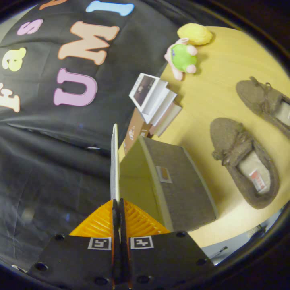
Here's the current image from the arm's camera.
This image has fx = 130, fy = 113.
Between the spot at [87, 186] and the spot at [197, 212], the lens is nearest to the spot at [197, 212].
The depth of the spot at [202, 93] minus the depth of the grey fabric storage box at pixel [176, 189] comes out to 16.8 cm.
The z-distance from the camera to the spot at [203, 165] is 32.3 cm.
The z-distance from the camera to the spot at [96, 233] is 6.9 cm.
Measured from the camera, the closer of the spot at [208, 82] and the spot at [52, 221] is the spot at [208, 82].
